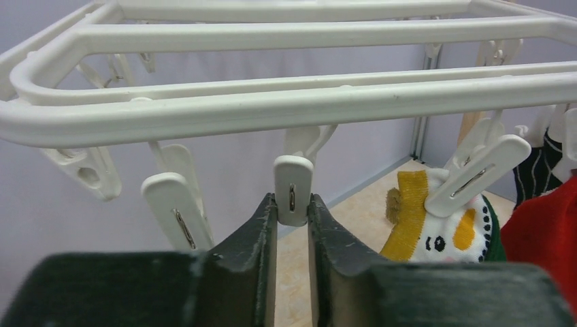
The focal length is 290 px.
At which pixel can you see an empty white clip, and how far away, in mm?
(294, 189), 120 millimeters
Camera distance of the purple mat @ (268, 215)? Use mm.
This image doesn't seem to have a purple mat in it.
